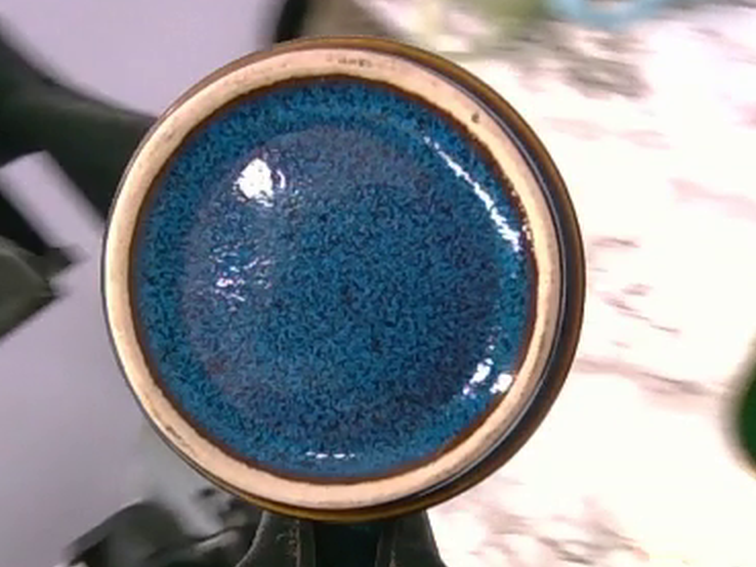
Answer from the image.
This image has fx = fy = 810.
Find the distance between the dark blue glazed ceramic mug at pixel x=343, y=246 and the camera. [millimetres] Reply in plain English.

It's roughly 92 mm from the lens.

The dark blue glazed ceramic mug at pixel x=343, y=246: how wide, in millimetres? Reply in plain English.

My estimate is 55 mm.

